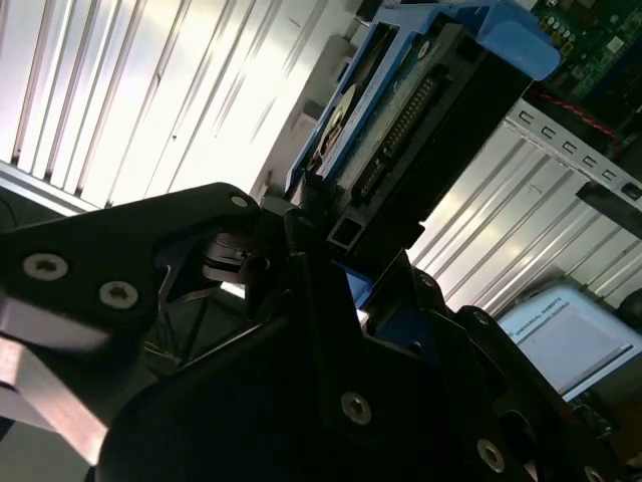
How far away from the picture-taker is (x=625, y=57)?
405 mm

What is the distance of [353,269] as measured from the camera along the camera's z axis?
0.397 ft

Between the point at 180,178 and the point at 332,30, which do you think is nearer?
the point at 332,30

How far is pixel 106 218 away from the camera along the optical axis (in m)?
0.08

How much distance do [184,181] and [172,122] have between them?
0.07 metres

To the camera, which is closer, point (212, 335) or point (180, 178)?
point (180, 178)

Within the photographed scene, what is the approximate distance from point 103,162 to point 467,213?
0.47 m

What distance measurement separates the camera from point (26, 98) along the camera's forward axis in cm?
45.7

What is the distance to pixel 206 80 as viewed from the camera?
0.44m

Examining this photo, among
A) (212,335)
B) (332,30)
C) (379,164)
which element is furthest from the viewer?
(212,335)

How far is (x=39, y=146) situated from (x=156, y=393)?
55.1 cm

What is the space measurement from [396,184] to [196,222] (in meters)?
0.05

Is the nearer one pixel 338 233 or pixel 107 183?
pixel 338 233

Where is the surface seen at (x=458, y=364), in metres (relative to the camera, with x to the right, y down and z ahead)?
(0.031, 0.028, 0.088)

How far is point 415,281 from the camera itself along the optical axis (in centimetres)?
11.8

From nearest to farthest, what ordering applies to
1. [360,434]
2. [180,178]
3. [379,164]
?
[360,434], [379,164], [180,178]

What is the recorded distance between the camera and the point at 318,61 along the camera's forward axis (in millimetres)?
428

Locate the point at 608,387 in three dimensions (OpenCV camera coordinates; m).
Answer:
(1.371, 0.701, 1.863)

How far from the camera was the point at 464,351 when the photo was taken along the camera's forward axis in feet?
0.30

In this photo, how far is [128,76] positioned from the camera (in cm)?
44.3

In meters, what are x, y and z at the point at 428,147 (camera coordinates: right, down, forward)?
(0.029, -0.024, 0.105)

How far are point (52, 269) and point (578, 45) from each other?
50.1cm

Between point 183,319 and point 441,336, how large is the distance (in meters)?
1.63
